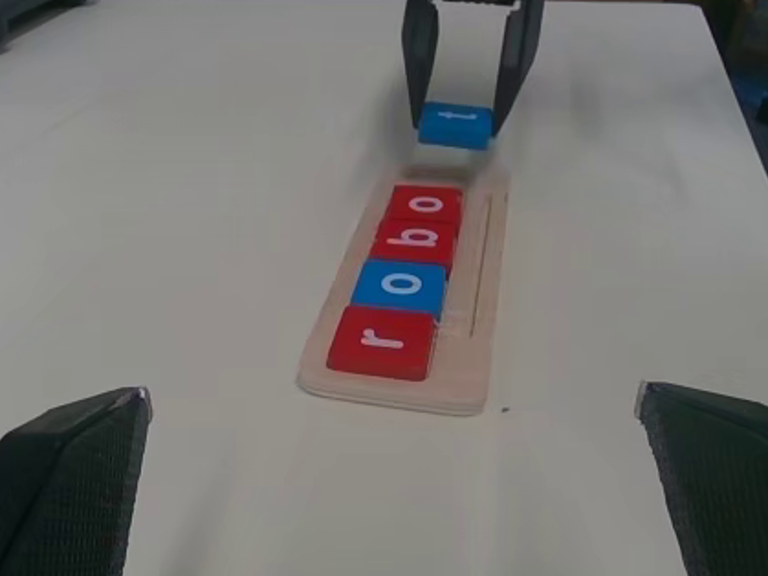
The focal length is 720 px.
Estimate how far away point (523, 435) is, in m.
0.220
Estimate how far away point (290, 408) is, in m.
0.232
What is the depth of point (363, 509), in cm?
19.8
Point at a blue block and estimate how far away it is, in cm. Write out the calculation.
Position in the image: (391, 283)
Edges: (359, 279), (444, 293)
Apparent span = sqrt((444 - 359)**2 + (293 - 279)**2) = 86 px
Actual span ~ 3.3 cm
Depth = focal length * actual span / apparent span = 720 * 3.3 / 86 = 27.6 cm
